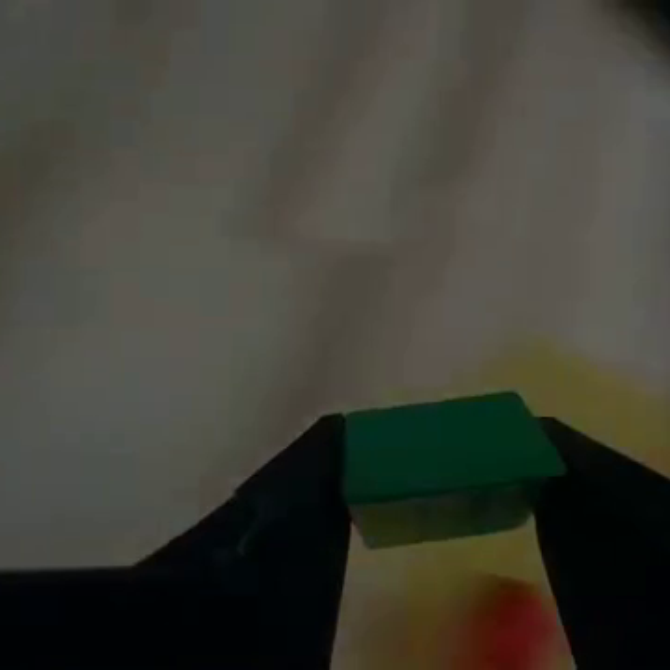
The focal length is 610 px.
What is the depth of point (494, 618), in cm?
27.6
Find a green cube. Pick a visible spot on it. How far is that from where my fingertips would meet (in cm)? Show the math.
Where the fingertips would meet: at (441, 441), depth ≈ 10.9 cm
Green cube: at (447, 453), depth ≈ 8.8 cm
Ahead = object depth - fingertip depth = 8.8 - 10.9 = -2.1 cm
Right of the fingertips ≈ -0.1 cm
Down from the fingertips ≈ -0.2 cm
Total distance = √(ahead² + right² + down²) = √((-2.1)² + (-0.1)² + (-0.2)²) = 2.1 cm
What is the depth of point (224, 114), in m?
0.263
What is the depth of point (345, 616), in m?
0.250
